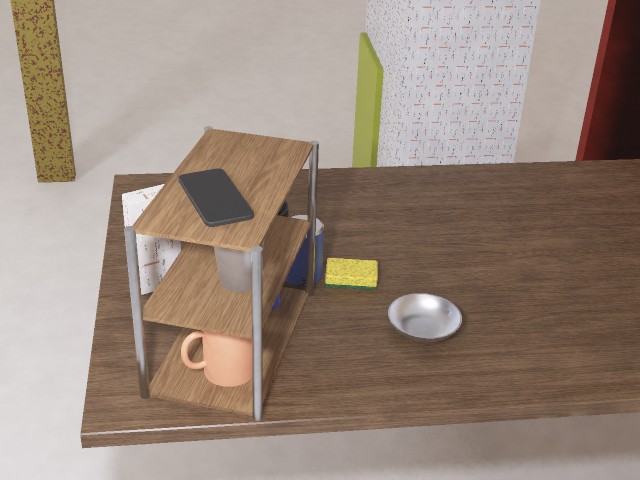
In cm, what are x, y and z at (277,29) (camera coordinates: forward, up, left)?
(462.2, 105.9, 21.4)

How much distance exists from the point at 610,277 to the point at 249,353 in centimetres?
72.4

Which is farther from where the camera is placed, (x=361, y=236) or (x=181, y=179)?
(x=361, y=236)

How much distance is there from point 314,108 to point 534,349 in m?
2.461

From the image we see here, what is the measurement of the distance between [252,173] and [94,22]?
3.545 metres

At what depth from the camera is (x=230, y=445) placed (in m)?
2.206

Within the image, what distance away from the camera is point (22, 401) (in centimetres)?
231.0

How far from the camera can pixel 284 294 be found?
1.617 meters

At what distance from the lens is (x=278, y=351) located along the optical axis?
148.6 centimetres

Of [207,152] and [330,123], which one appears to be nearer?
[207,152]

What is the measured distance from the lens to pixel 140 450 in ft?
7.162

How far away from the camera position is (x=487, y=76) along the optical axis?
236.8cm

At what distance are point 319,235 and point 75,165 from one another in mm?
1984

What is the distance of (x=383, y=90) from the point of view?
8.521ft

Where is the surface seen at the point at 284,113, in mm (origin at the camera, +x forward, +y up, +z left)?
(3790, 522, 146)

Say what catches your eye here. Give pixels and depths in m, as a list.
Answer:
- bowl (424, 317): 1.579 m
- sponge (351, 274): 1.643 m

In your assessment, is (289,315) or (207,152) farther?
(289,315)

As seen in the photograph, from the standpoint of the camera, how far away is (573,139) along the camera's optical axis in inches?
144.70
